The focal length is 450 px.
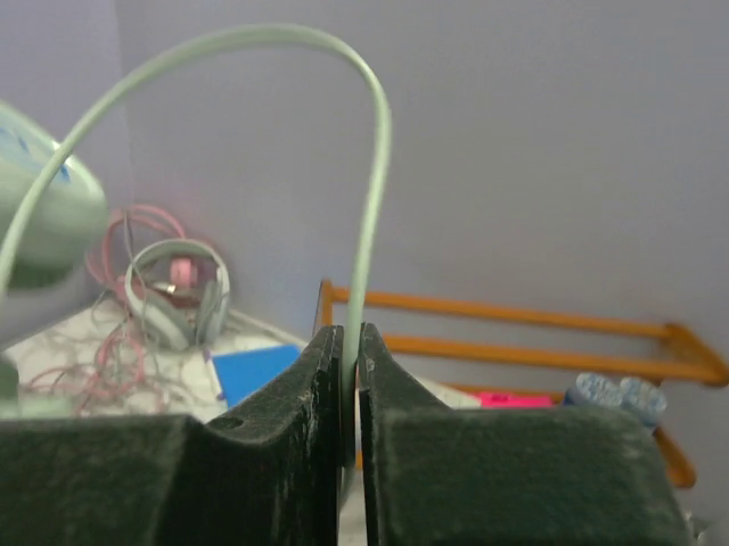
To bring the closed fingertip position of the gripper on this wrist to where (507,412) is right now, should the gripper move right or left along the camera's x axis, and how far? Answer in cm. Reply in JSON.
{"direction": "right", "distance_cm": 1.6}

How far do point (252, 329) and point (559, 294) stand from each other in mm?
587

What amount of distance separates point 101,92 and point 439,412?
3.196ft

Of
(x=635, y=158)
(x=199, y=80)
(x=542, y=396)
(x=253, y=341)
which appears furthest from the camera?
(x=253, y=341)

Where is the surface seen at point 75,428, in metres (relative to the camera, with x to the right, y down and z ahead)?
(-0.022, 0.011, 0.033)

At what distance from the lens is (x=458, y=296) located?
720 millimetres

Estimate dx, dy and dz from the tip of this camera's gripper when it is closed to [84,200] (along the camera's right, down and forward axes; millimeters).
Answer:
(-109, -50, 30)

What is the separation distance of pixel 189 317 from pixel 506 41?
71.8 cm

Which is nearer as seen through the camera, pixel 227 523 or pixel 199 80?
pixel 227 523

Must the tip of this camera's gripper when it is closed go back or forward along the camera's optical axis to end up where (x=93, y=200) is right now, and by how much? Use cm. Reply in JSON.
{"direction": "forward", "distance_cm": 3.4}

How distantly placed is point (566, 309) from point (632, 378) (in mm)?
124

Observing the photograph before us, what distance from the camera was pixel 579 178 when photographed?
57.9 cm

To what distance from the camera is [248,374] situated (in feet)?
2.565

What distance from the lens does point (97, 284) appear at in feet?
3.028

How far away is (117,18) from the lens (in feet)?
2.571

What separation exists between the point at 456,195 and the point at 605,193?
0.196 m

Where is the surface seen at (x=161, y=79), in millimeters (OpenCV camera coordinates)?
(-374, -357, 799)

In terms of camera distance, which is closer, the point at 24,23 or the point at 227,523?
the point at 227,523

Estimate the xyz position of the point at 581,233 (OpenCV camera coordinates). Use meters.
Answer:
(0.291, -0.058, 0.605)

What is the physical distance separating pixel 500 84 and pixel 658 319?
0.385m

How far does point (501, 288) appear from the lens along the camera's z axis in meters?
0.684

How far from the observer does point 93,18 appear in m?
0.748

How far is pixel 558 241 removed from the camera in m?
0.622

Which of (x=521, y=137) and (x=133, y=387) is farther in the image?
(x=133, y=387)

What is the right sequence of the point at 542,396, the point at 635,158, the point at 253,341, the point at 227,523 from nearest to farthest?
the point at 227,523
the point at 635,158
the point at 542,396
the point at 253,341

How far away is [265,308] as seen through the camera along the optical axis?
0.913m

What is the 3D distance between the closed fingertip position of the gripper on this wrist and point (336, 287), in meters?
0.375
